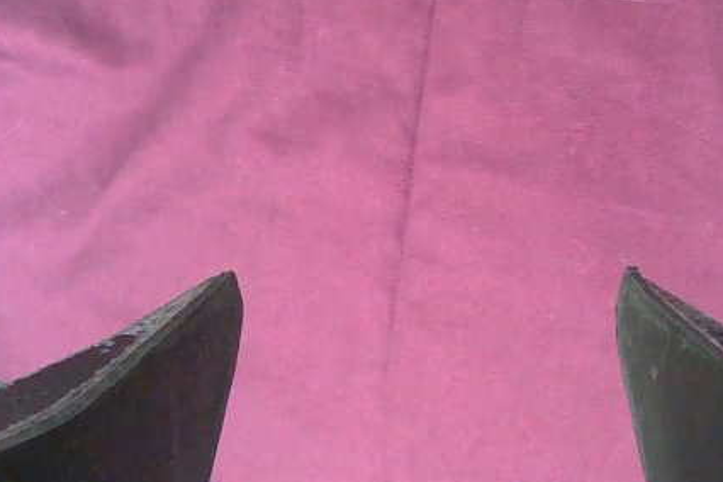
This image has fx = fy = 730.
What is the fingertip distance to the cloth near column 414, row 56 in inches? Digits only.
=> 6.0
